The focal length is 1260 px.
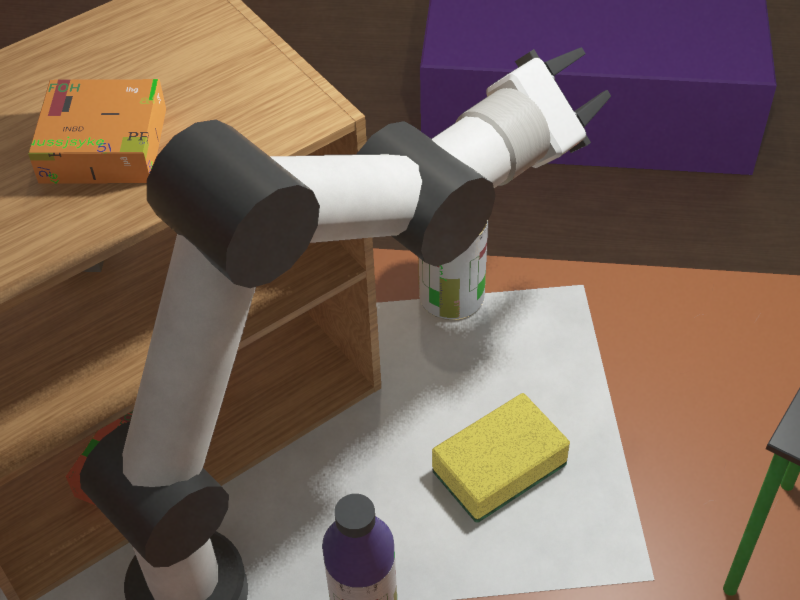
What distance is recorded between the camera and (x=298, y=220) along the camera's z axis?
31.38 inches

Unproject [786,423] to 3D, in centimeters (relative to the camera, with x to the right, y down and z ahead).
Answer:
(27.2, 8.7, 88.9)

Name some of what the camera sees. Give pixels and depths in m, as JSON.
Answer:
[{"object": "box", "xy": [98, 131], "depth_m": 0.887}, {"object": "sponge", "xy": [500, 457], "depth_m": 1.108}]

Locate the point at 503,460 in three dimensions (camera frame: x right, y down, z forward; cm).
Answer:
(9.1, 14.1, 110.6)

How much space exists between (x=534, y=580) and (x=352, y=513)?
8.82 inches

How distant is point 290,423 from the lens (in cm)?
117.1

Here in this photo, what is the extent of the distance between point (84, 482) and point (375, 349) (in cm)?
31.8

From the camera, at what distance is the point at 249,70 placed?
3.184ft

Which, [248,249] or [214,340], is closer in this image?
[248,249]

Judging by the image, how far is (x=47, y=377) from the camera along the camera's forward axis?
3.284 feet

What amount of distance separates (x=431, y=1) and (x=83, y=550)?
1626 millimetres

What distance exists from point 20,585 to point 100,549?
0.235 feet

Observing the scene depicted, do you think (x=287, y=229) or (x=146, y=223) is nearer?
(x=287, y=229)

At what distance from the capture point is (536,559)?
3.566 feet

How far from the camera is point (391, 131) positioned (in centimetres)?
92.8

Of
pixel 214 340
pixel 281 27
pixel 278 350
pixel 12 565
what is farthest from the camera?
pixel 281 27

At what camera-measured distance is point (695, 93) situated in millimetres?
2331

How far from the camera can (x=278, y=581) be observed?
108.0 centimetres
